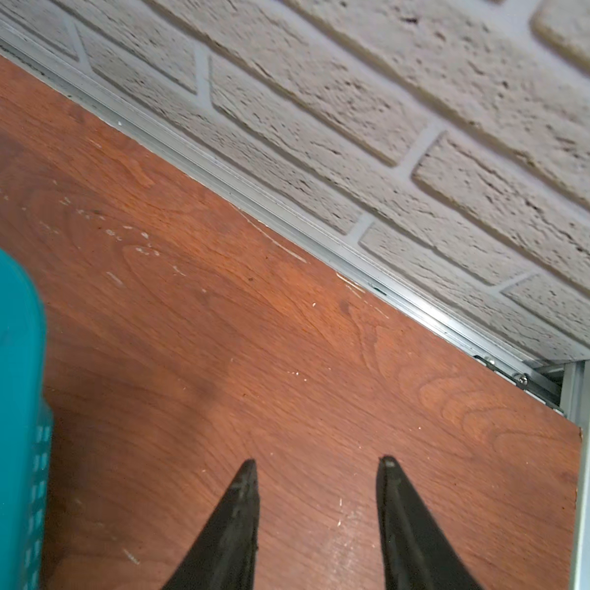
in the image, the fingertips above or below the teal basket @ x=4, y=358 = Below.
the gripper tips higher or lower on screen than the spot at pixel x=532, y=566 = Higher.
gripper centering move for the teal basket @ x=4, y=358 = Left by 4.0 inches and up by 1.0 inches.
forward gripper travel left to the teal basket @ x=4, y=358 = 0.8 inches.
